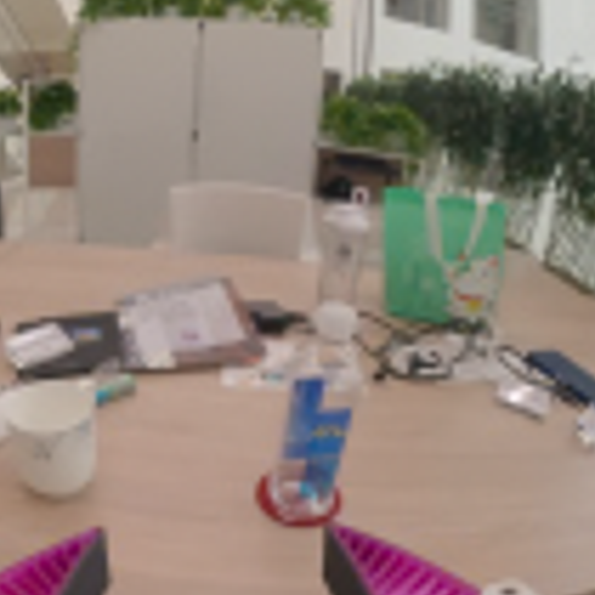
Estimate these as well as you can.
line length the spot at pixel column 422, row 473 to the spot at pixel column 580, row 314 (feet)	3
Euclidean the white mug at column 53, row 439–the spot at pixel column 467, row 87 (feet)	16
line length the spot at pixel column 529, row 82 to the spot at pixel column 580, row 308 (feet)	10
Euclidean distance the spot at pixel column 223, row 14 to the blue-labelled bottle at column 314, row 427 (feet)	11
